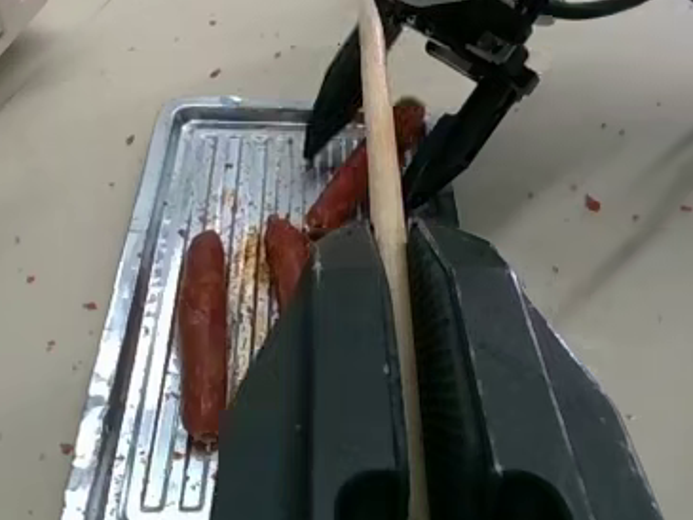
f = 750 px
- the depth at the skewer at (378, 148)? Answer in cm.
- Close to 11.7 cm.
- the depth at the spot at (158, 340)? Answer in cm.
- Close to 28.5 cm.
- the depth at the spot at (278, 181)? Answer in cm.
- Close to 35.0 cm.
